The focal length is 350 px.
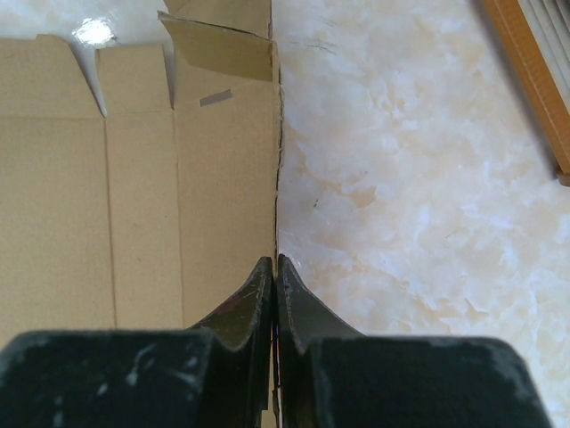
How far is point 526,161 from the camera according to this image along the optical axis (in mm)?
287

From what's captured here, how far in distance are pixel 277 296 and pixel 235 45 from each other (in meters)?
0.182

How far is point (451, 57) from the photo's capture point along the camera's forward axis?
0.877 feet

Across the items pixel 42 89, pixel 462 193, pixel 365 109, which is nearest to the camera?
pixel 42 89

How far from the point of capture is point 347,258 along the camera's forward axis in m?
0.266

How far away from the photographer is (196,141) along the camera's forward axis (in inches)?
9.08

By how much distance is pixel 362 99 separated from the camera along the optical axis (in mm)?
258

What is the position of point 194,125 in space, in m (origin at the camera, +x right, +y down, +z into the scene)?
(-0.060, -0.060, 0.230)

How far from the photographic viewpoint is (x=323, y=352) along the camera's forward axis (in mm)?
33

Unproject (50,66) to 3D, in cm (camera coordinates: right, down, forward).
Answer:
(-14.5, -9.3, 21.4)

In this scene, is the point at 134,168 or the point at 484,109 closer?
the point at 134,168

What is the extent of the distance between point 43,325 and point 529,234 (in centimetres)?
37.7

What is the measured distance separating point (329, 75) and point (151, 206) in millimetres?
154

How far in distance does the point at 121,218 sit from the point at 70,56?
106mm

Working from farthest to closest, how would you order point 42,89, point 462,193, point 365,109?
1. point 462,193
2. point 365,109
3. point 42,89

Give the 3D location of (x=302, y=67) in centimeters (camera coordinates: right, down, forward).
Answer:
(1.2, -10.6, 24.8)

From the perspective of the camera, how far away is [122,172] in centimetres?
22.4

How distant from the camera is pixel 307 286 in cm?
26.2

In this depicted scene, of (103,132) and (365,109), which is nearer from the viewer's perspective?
(103,132)

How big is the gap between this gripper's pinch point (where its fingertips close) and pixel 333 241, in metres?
0.121

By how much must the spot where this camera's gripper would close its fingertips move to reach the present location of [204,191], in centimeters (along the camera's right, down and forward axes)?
(-5.0, -3.7, 8.4)

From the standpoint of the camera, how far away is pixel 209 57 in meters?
0.226

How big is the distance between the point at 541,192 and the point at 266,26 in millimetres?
261

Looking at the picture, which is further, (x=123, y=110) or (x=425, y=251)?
(x=425, y=251)

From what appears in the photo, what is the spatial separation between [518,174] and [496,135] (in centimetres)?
3.8

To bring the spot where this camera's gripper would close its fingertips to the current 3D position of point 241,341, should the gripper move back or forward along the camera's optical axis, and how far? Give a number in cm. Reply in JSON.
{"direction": "back", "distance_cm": 8.2}

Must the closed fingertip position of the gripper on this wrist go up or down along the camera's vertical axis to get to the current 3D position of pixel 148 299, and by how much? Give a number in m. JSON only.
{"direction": "down", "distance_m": 0.034}
